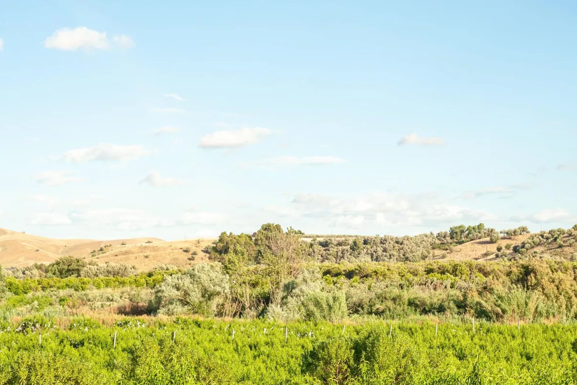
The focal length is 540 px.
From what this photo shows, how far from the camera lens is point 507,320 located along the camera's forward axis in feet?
85.2

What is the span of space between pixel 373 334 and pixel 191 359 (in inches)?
181

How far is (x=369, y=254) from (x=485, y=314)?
45246 mm

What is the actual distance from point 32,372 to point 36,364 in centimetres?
14

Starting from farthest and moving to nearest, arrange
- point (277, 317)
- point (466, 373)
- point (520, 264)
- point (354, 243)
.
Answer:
point (354, 243)
point (520, 264)
point (277, 317)
point (466, 373)

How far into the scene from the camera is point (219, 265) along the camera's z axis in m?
38.8

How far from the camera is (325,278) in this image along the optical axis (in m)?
41.6

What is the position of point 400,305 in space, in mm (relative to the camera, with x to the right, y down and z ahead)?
(6525, 6560, 30844)

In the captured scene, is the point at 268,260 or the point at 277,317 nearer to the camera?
the point at 277,317

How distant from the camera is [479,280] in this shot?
36192mm

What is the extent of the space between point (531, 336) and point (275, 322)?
1080 centimetres

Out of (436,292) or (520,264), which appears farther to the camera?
(520,264)

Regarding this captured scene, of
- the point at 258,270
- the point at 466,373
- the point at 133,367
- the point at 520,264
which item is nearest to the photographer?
the point at 466,373

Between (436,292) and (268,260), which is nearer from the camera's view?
(436,292)

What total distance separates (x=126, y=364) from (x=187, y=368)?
13.9 feet

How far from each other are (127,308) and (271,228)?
129ft

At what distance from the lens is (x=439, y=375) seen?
8.44 meters

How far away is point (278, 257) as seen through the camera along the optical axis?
2034 inches

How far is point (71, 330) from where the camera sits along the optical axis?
22.9 meters

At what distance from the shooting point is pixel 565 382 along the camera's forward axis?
8027mm

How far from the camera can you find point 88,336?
21.5 meters

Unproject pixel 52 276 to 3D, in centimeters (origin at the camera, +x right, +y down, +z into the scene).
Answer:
(-2535, 903, 5950)

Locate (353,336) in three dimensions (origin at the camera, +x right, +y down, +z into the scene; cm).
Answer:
(176, 386, 1429)
